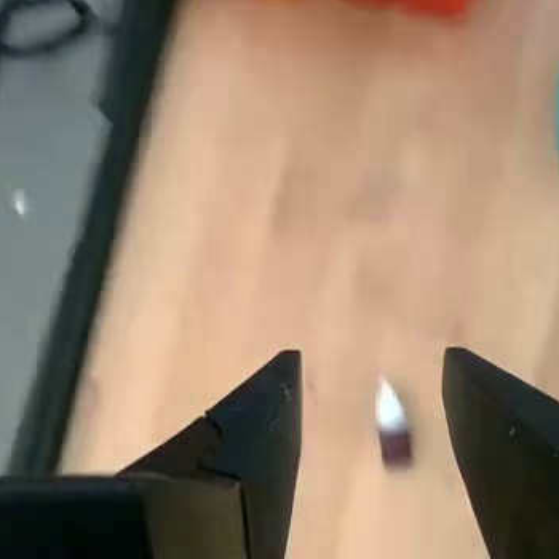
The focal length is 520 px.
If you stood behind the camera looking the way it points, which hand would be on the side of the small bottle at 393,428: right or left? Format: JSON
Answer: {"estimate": "right"}
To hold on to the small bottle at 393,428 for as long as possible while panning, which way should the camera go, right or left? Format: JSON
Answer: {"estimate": "right"}
